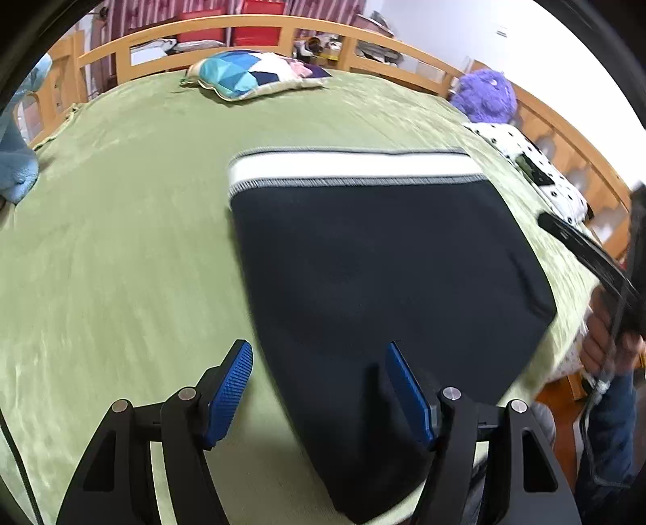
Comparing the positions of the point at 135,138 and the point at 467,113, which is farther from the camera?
the point at 467,113

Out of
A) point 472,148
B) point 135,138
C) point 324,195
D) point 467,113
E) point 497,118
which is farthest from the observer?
point 467,113

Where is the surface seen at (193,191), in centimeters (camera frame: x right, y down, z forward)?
(-14.8, -10.4, 25.0)

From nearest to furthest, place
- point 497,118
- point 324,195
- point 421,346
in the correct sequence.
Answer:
point 421,346, point 324,195, point 497,118

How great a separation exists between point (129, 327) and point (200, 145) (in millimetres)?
291

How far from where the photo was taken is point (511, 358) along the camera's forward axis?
155mm

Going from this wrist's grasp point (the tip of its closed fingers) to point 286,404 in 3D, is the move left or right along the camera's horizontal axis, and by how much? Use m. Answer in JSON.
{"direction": "left", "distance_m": 0.021}

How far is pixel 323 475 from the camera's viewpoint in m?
0.117

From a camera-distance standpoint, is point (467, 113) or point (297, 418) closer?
point (297, 418)

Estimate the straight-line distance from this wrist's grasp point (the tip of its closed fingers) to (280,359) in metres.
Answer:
0.034

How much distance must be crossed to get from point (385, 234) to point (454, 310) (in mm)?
79

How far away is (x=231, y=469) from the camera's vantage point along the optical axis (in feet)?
0.393

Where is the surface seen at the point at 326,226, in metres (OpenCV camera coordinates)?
(0.004, -0.039, 0.177)

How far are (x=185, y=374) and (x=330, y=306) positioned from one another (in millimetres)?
114

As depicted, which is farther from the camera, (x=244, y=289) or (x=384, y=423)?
(x=244, y=289)

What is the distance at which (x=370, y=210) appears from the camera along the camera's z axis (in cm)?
19.0

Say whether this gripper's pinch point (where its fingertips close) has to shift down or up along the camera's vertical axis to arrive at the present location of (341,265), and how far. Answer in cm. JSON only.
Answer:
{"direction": "up", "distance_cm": 4.5}

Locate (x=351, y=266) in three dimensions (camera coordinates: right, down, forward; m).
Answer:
(0.021, -0.010, 0.169)

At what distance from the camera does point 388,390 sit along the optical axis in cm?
13.3

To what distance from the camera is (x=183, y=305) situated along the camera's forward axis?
0.177 meters

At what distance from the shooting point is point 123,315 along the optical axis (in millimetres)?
158

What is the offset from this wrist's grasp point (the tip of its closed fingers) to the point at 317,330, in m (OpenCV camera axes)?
(-0.001, -0.004, 0.019)

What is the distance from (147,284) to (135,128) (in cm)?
42.3

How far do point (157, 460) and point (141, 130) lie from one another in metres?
0.530

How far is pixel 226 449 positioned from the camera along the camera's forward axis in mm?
127

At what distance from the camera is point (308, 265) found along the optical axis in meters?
0.164

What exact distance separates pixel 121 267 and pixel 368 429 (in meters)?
0.243
